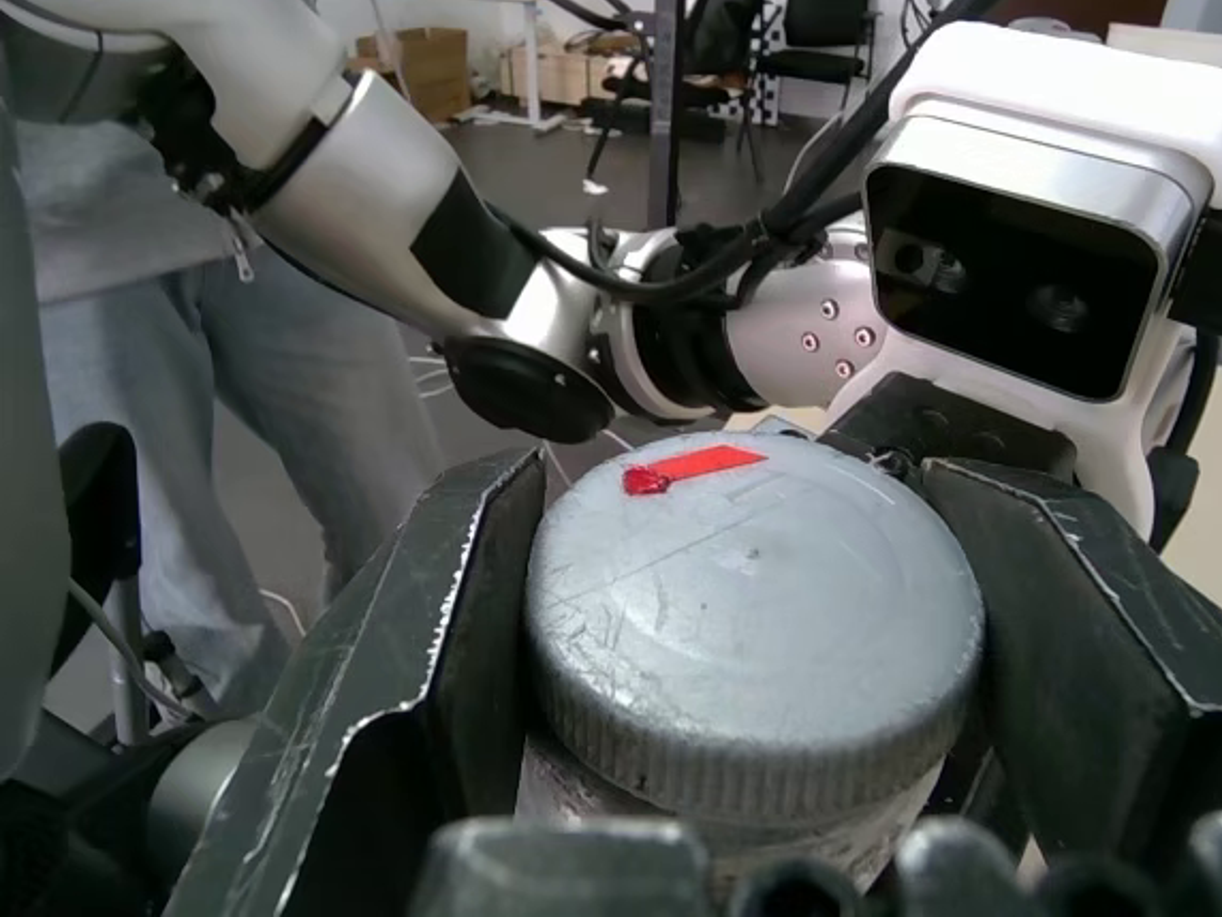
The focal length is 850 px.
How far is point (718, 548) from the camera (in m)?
0.083
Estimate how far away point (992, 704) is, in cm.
8.0
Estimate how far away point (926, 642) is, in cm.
7.5
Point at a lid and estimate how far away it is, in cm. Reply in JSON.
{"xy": [753, 618], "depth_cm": 7.6}
